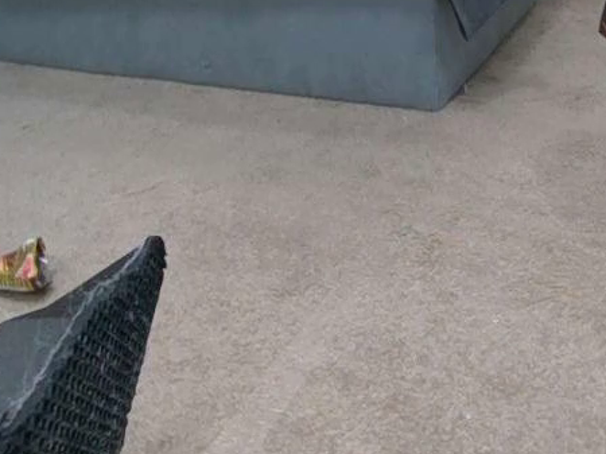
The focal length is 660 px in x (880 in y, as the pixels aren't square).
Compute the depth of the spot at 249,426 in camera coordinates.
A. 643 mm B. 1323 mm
A
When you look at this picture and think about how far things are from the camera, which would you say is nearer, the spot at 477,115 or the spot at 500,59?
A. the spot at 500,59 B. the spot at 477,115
B
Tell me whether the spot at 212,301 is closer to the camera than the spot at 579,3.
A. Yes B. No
A
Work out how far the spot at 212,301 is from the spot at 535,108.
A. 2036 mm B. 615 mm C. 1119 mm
B
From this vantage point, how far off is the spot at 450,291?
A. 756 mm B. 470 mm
A
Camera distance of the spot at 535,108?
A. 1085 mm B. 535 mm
A
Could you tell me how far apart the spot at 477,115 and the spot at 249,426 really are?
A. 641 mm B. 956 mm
A
